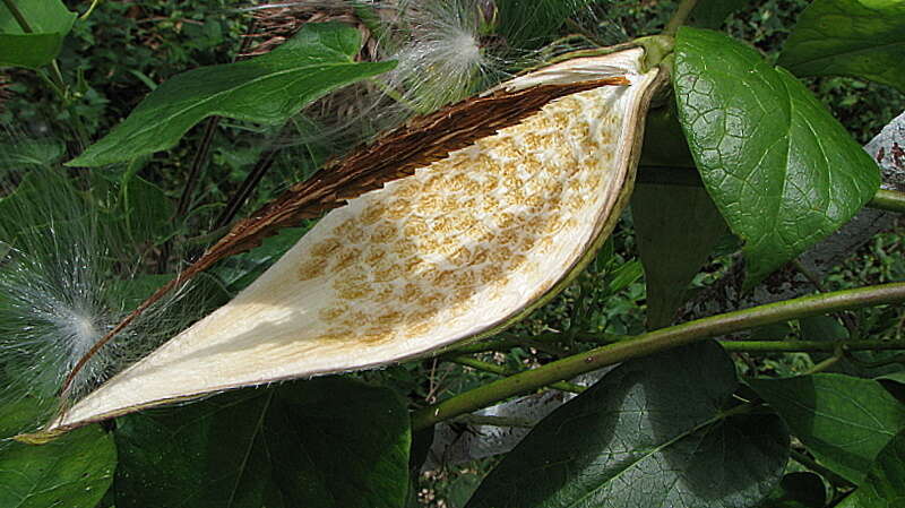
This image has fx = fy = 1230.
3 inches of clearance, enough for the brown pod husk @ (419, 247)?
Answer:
yes
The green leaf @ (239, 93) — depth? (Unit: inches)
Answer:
~8.3 inches
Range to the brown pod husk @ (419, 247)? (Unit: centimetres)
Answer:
~22.1 centimetres
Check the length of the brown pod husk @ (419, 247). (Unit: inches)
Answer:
~4.9 inches
